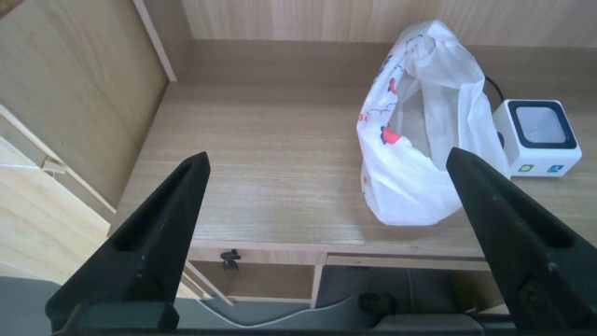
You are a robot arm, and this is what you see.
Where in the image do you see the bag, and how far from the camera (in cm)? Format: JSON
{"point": [420, 121], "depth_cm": 56}
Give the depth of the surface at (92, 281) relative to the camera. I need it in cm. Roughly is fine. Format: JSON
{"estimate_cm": 7}
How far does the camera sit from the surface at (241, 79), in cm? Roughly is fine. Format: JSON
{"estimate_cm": 63}
